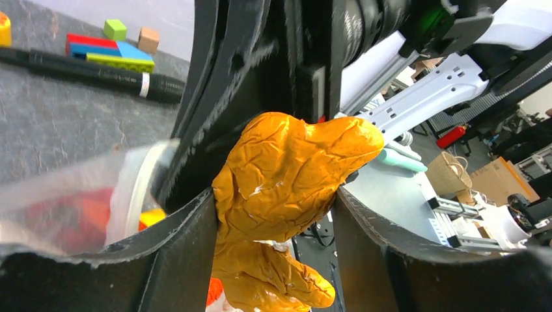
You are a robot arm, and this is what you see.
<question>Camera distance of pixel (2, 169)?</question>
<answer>11.5 in.</answer>
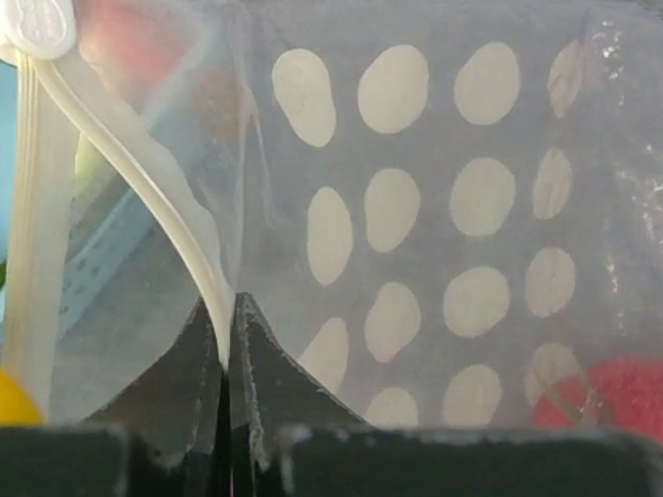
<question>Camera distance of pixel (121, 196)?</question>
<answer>13.6 in.</answer>
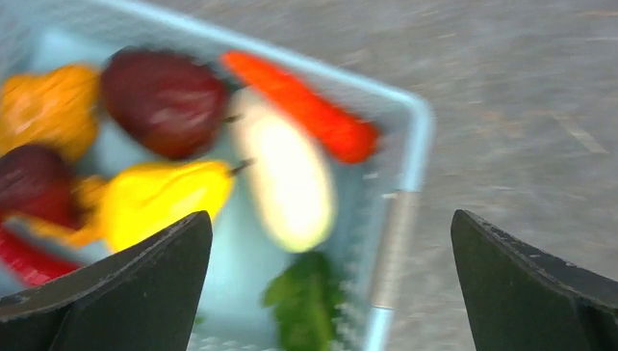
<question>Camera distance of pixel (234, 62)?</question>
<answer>10.6 in.</answer>
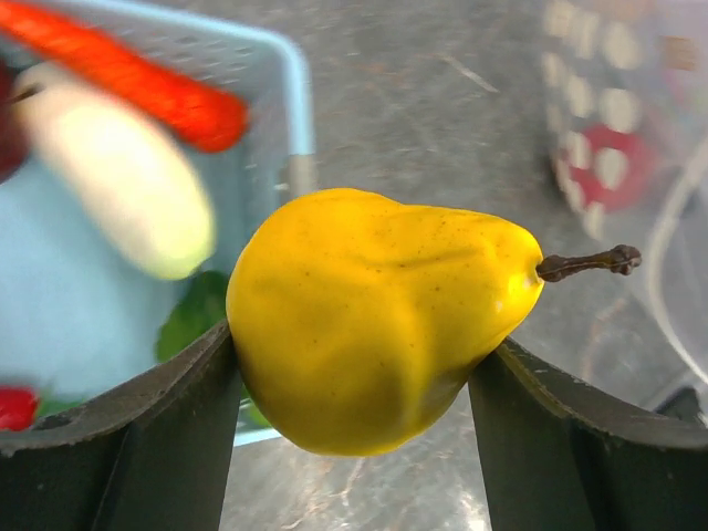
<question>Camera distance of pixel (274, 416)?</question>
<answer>4.9 in.</answer>
